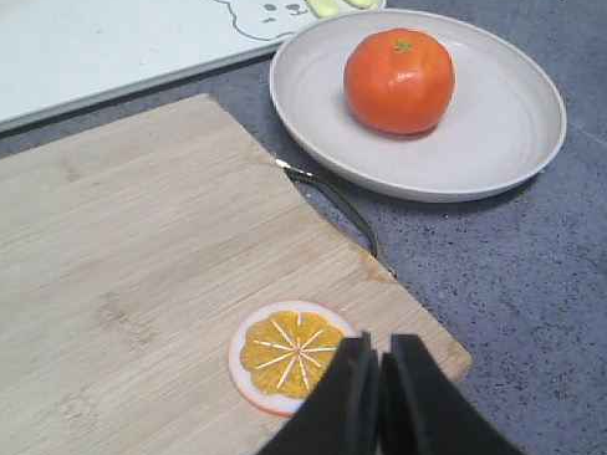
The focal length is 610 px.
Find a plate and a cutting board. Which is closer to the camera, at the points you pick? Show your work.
Plate: pixel (500, 131), depth ~ 43.2 cm
Cutting board: pixel (136, 234), depth ~ 30.8 cm
Depths: 30.8 < 43.2
Closer: cutting board
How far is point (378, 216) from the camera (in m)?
0.364
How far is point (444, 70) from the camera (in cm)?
38.6
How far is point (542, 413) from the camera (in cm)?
29.2
